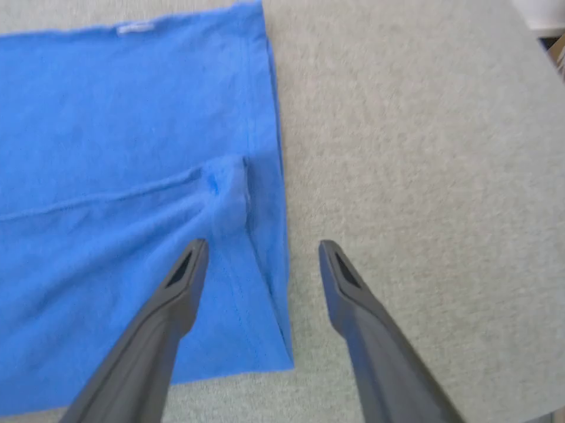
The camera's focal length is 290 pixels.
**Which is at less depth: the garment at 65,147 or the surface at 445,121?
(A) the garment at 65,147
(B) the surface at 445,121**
A

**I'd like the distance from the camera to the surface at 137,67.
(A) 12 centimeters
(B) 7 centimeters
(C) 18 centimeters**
C

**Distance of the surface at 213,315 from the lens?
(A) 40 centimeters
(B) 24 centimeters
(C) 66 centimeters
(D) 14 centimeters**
D

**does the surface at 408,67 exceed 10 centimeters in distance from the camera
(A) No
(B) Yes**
B

